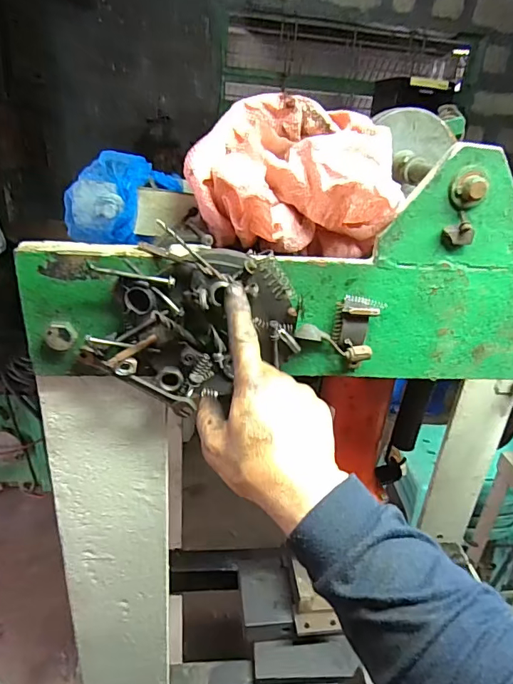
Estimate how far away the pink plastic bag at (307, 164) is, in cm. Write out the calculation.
Edges: (187, 182), (398, 184)
Physical size ≈ 19.9 cm
Size in the image = √((398 - 187)² + (184 - 182)²) = 211 px
Focal length ≈ 460 px
Depth = focal length × physical size / size in the image = 460 × 19.9 / 211 = 43.4 cm
